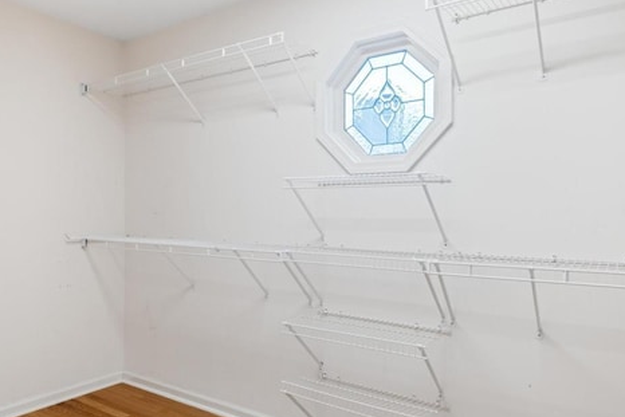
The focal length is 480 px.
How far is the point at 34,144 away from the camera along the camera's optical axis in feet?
9.08

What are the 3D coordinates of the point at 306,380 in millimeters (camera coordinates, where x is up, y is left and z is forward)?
(-858, 30, 2377)

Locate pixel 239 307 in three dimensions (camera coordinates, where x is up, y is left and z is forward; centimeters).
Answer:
(-55, 41, 265)

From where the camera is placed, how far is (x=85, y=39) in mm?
3045

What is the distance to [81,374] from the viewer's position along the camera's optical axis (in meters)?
2.98

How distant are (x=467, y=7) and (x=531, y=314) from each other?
4.02 ft

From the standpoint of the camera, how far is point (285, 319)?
246 centimetres

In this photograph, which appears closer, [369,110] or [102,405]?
[369,110]

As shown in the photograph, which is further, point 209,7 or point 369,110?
point 209,7

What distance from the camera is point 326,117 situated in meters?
2.31

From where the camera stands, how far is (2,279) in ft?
8.61

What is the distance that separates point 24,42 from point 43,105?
0.35m

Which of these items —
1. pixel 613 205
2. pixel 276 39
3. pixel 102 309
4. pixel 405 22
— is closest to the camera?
pixel 613 205

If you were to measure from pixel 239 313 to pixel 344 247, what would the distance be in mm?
789

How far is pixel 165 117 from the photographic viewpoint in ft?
9.93

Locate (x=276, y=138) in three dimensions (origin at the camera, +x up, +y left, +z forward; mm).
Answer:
(361, 184, 2493)

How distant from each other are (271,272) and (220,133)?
856 mm

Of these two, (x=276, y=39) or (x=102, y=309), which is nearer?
(x=276, y=39)

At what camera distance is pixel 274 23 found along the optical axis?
2533 mm

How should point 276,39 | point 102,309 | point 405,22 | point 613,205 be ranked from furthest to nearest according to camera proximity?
point 102,309 > point 276,39 > point 405,22 > point 613,205

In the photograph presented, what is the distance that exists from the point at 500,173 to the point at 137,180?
2307 mm

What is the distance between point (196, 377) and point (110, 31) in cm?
223

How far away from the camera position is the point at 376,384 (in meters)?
2.16
